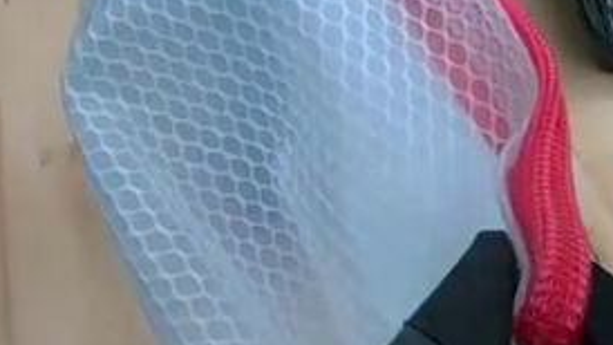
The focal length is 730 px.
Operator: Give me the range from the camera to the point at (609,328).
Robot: About 7.0 centimetres.
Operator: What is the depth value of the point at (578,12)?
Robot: About 53.4 centimetres.
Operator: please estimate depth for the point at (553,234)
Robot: About 8.9 centimetres.
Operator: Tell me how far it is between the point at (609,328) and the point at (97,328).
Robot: About 32.1 centimetres.
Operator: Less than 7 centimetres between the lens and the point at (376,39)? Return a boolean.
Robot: False
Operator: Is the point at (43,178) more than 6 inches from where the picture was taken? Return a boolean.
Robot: True
